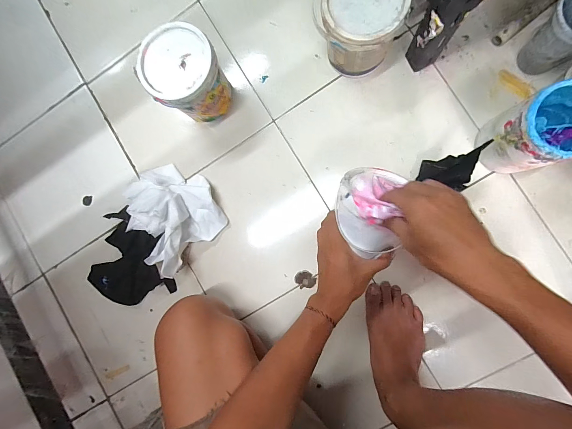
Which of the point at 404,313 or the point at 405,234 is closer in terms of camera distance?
the point at 405,234

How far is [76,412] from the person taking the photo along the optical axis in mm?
603

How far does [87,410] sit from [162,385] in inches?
14.83

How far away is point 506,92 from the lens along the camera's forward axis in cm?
48.7

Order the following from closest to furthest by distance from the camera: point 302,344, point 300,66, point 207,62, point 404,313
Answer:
1. point 302,344
2. point 207,62
3. point 404,313
4. point 300,66

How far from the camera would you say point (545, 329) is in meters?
0.230

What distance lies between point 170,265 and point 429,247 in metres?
0.426

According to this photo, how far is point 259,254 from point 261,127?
0.255 meters

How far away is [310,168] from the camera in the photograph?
53.6 centimetres

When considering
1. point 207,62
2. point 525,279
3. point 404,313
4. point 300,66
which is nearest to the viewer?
point 525,279

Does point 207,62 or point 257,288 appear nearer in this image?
point 207,62

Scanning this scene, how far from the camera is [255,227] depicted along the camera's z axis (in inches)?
21.76

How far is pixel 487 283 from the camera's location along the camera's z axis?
25.1 centimetres

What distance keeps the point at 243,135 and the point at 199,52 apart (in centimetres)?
16.4

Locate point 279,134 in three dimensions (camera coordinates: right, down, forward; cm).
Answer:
(-1.2, -15.8, 54.9)

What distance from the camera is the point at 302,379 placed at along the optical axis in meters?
0.344

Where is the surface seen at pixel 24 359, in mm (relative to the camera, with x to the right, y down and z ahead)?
(-485, 270, 515)

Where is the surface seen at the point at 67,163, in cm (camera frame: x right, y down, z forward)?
(-48.4, -11.4, 61.5)

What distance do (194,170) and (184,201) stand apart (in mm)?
73

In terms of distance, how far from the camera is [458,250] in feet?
0.851

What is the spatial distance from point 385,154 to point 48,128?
71.2cm

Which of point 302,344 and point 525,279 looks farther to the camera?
point 302,344

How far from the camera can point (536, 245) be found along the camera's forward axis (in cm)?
48.8
